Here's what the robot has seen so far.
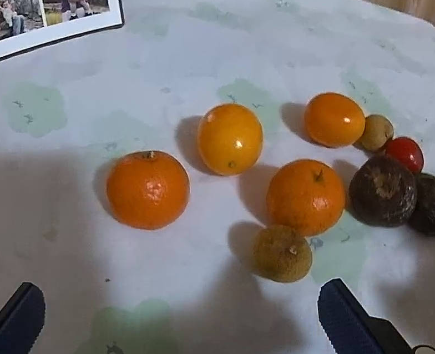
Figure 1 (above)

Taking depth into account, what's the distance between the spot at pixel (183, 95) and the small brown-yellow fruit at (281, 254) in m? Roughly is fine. 0.15 m
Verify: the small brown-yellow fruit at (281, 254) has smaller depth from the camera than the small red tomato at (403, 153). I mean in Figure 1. yes
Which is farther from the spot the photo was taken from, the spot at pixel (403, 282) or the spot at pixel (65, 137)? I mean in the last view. the spot at pixel (65, 137)
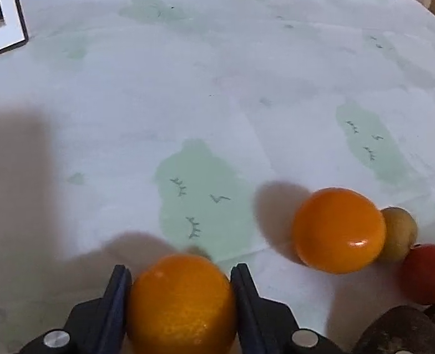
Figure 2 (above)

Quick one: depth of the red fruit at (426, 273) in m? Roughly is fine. 0.13 m
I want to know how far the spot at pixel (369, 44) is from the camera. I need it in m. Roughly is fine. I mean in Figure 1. 0.38 m
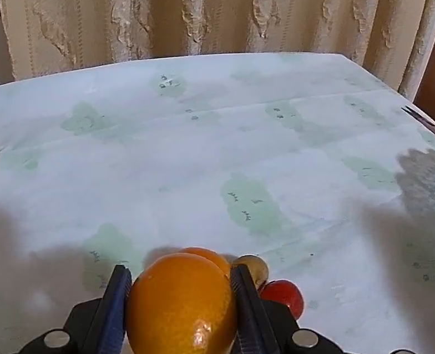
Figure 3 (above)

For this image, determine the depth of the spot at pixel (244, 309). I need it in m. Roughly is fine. 0.10 m
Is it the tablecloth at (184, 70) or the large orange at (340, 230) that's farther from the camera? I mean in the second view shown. the tablecloth
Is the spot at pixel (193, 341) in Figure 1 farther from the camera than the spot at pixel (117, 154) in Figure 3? no
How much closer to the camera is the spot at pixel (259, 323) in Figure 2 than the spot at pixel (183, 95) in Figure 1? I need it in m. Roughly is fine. 0.16 m
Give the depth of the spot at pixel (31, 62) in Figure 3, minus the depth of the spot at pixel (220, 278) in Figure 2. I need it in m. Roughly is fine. 0.45 m
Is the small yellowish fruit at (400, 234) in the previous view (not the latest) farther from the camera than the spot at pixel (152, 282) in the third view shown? yes
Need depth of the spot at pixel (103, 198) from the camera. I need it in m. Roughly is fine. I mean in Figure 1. 0.17 m
